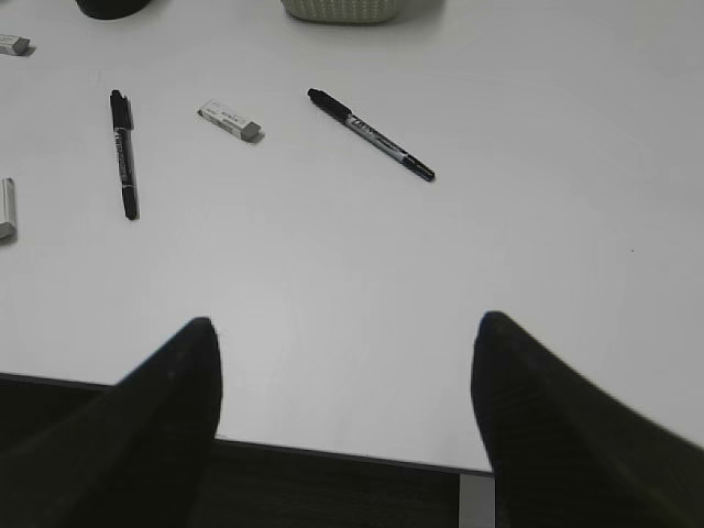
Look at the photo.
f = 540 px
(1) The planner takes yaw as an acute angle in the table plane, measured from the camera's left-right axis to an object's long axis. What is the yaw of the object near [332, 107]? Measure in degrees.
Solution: 43°
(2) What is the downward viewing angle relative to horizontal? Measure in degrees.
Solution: 61°
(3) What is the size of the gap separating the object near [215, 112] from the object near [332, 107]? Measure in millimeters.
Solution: 53 mm
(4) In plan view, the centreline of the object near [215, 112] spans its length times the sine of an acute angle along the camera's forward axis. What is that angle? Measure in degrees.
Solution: 37°
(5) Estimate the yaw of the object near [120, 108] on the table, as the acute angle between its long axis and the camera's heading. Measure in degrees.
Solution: 13°
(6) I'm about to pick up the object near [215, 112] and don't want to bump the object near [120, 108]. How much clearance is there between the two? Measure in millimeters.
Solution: 56 mm
